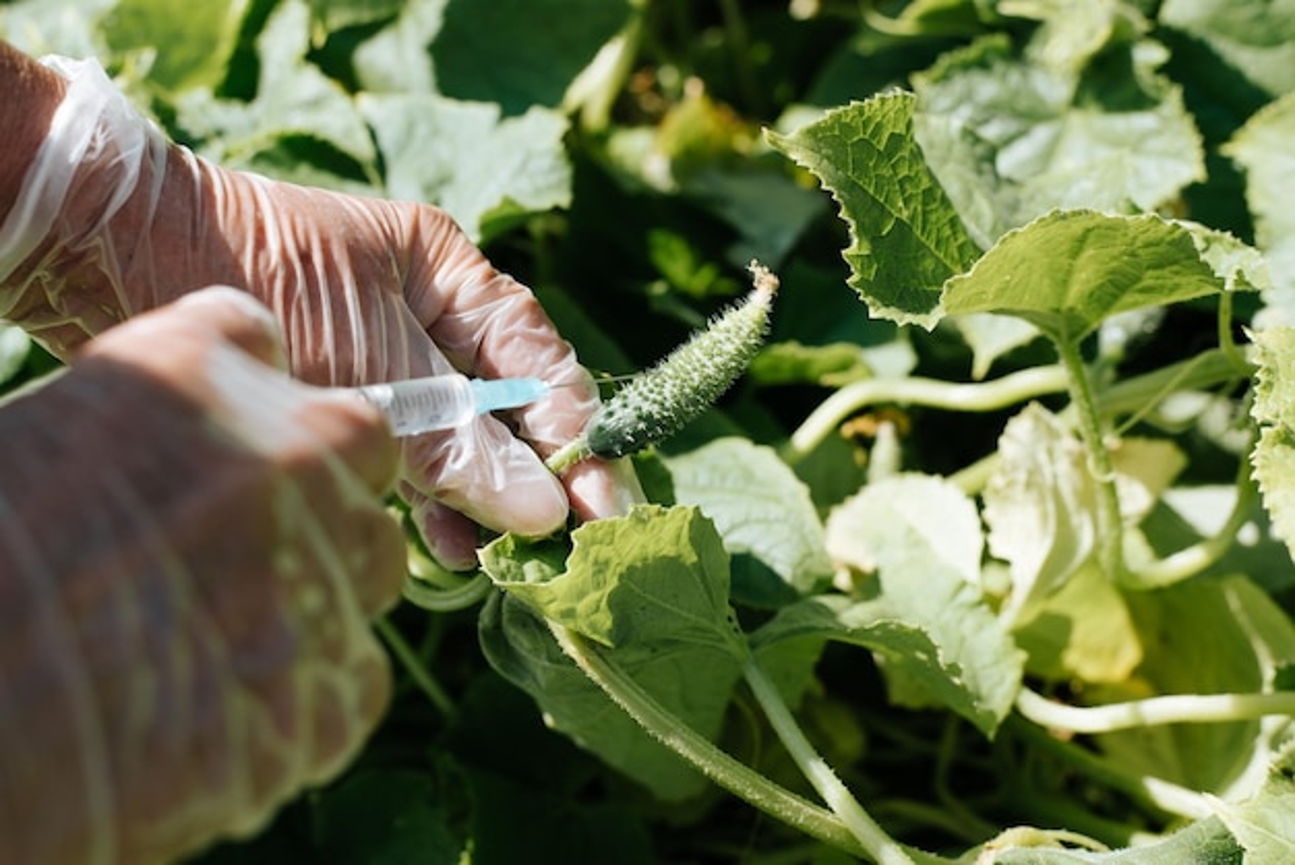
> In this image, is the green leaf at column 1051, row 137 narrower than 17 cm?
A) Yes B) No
A
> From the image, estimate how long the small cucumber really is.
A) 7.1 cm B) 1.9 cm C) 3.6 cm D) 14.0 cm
A
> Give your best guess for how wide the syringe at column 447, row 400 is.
1.3 cm
